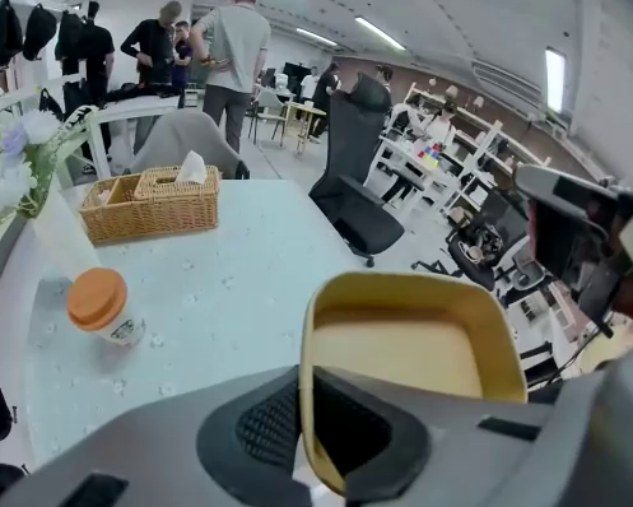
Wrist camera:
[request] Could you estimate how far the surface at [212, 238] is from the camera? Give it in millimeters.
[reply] That's 412 mm.
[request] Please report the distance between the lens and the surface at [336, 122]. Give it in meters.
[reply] That's 0.905 m.
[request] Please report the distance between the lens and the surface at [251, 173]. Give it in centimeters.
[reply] Depth: 208.1 cm.
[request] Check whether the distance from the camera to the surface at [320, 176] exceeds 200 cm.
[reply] Yes
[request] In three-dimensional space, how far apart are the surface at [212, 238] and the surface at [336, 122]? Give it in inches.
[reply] Estimated: 34.6 in.
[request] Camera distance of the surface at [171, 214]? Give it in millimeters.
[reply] Depth: 356 mm.
